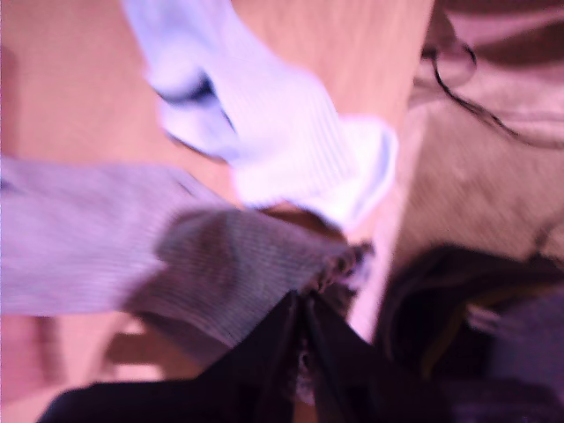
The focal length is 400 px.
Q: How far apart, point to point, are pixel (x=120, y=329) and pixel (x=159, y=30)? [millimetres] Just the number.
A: 137
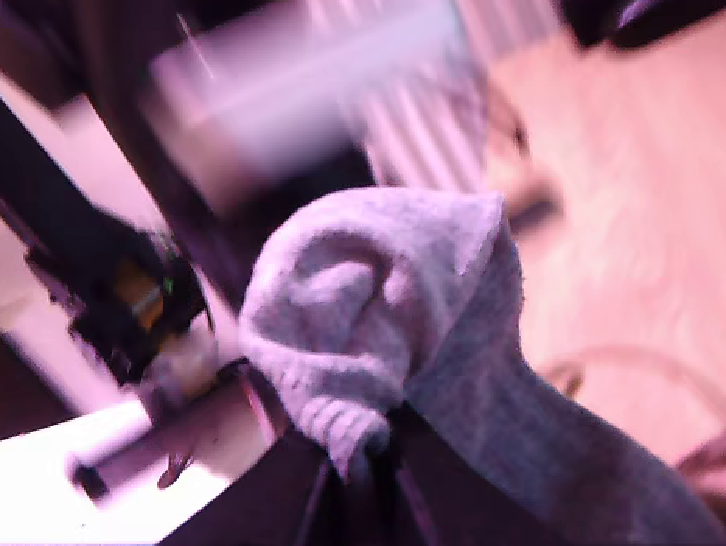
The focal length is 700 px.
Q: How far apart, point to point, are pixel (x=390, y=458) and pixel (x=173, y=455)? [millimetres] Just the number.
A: 109
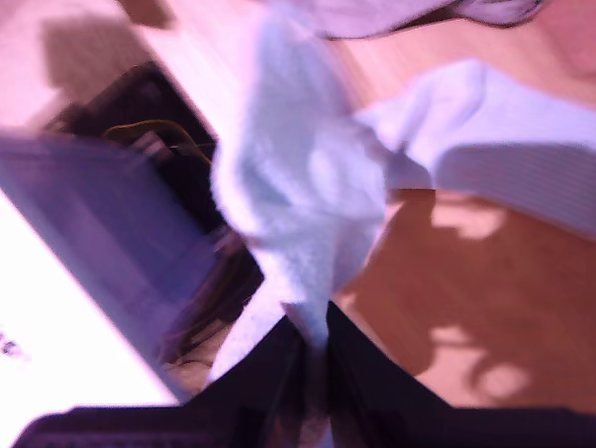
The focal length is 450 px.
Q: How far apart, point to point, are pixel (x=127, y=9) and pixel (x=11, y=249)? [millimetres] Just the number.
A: 182
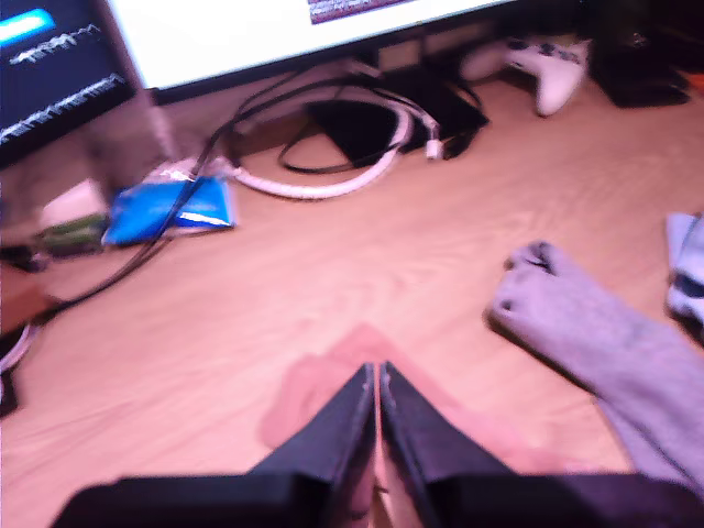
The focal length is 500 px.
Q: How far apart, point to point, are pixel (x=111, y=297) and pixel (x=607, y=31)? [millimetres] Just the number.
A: 681
